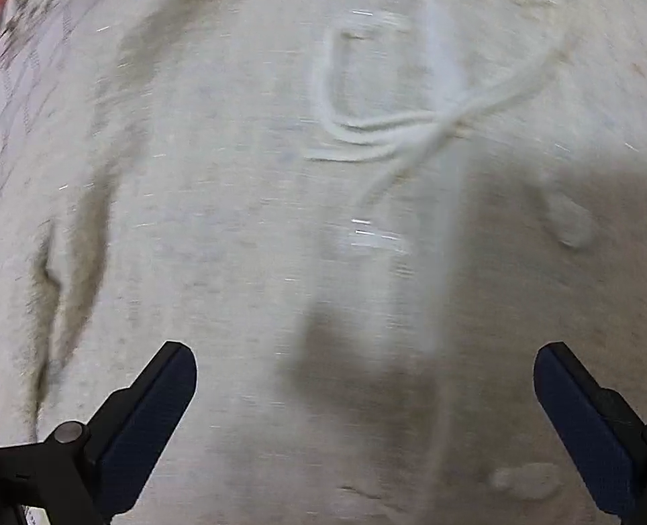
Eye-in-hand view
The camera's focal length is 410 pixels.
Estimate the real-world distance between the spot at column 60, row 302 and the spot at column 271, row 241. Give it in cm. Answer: roughly 16.4 centimeters
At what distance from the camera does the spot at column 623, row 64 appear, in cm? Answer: Maybe 13.7 centimeters.
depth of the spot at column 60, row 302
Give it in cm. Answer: The camera is 23.6 centimeters from the spot at column 60, row 302.
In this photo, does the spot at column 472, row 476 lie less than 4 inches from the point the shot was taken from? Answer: no
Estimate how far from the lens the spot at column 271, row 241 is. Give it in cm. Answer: Around 19.6 centimeters.
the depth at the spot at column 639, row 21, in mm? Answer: Roughly 130 millimeters from the viewpoint.
